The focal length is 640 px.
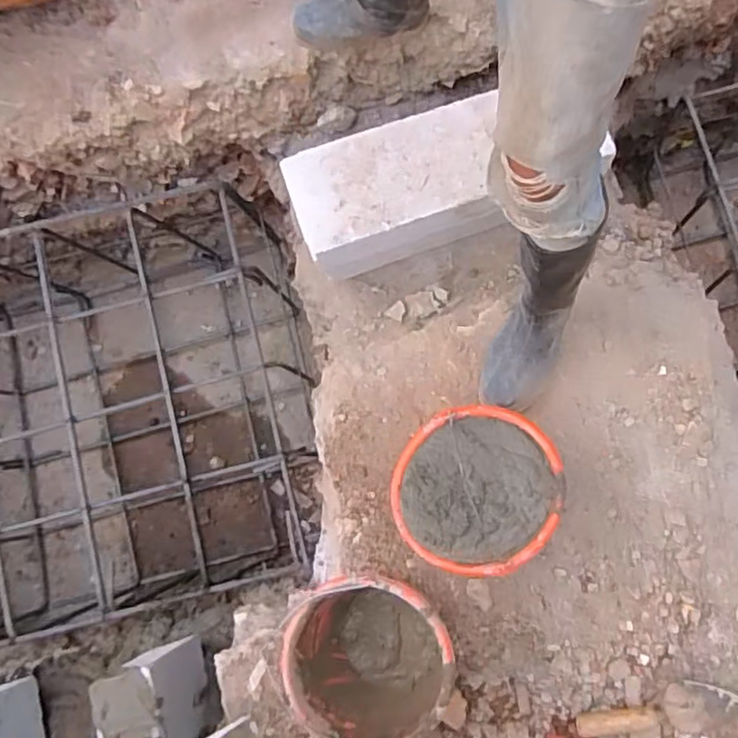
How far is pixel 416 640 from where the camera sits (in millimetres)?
1025

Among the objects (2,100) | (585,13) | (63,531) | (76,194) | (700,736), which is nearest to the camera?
(585,13)

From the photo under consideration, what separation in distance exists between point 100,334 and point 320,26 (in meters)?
1.152

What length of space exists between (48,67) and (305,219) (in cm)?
61.9

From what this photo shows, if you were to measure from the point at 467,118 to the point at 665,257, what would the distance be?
1.619 feet

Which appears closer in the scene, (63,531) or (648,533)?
(648,533)

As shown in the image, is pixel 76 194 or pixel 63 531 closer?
pixel 76 194

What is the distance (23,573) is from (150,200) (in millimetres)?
1056

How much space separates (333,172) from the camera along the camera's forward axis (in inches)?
46.61

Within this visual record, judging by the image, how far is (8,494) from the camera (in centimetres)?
189.6

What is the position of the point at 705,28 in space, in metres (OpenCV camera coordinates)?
(0.734, -0.738, 1.287)

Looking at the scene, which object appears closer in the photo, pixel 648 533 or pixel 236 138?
pixel 648 533

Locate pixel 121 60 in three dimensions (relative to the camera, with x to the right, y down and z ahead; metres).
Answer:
(-0.466, -0.602, 1.314)

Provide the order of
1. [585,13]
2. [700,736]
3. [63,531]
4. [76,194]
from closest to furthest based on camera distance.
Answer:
[585,13], [700,736], [76,194], [63,531]

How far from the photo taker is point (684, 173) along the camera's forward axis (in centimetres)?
180.4

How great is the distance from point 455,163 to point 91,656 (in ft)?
4.073

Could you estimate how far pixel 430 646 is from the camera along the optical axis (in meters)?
1.016

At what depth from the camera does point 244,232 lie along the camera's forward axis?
1842mm

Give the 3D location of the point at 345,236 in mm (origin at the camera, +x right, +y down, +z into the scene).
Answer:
(-32, -235, 1149)

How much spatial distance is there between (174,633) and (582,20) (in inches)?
53.26

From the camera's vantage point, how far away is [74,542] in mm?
1959

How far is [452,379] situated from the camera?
1.086 meters

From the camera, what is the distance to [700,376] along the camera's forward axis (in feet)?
3.419
